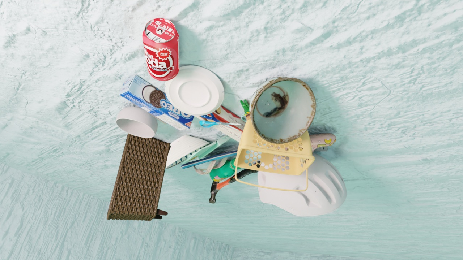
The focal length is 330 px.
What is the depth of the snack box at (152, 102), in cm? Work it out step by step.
Edges: (124, 82), (191, 124)
True size across the line of sight ≈ 23.1 cm
Size in the image = √((191 - 124)² + (124 - 82)²) = 79 px
Depth = focal length × true size / size in the image = 330 × 23.1 / 79 = 96.5 cm
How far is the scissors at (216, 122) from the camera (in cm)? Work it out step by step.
Edges: (199, 123), (243, 124)
True size across the line of sight ≈ 12.5 cm
Size in the image = √((243 - 199)² + (124 - 123)²) = 44 px
Depth = focal length × true size / size in the image = 330 × 12.5 / 44 = 93.8 cm
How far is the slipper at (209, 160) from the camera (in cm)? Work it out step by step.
Edges: (181, 166), (236, 152)
True size across the line of sight ≈ 21.6 cm
Size in the image = √((236 - 181)² + (166 - 152)²) = 57 px
Depth = focal length × true size / size in the image = 330 × 21.6 / 57 = 125.1 cm
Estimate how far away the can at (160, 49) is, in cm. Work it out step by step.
Edges: (160, 18), (161, 80)
True size across the line of sight ≈ 13.9 cm
Size in the image = √((161 - 160)² + (80 - 18)²) = 62 px
Depth = focal length × true size / size in the image = 330 × 13.9 / 62 = 74.0 cm
